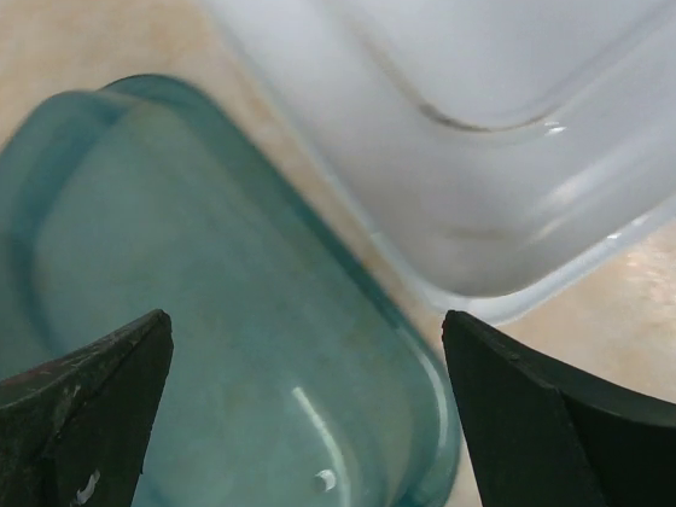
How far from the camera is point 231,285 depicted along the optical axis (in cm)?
32.9

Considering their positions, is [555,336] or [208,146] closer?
[555,336]

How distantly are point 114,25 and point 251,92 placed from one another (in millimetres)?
137

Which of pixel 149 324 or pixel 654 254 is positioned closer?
pixel 149 324

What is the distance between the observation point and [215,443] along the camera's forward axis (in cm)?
33.9

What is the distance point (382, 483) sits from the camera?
298 millimetres

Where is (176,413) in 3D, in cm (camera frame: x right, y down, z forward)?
(-12.1, 12.0, 34.9)

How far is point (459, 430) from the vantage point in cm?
28.1

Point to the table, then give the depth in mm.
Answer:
[421, 318], 286 mm

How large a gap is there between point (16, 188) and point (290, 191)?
21.3 centimetres

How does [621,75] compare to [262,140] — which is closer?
[621,75]

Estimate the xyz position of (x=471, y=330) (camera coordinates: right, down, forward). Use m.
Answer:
(0.035, 0.020, 0.126)

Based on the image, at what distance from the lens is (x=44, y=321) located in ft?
1.278

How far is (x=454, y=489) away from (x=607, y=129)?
0.723 feet

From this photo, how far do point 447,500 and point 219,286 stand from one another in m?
0.201

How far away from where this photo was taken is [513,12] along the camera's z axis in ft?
0.861

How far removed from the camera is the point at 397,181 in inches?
11.27

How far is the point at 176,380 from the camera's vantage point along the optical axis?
34.8 cm
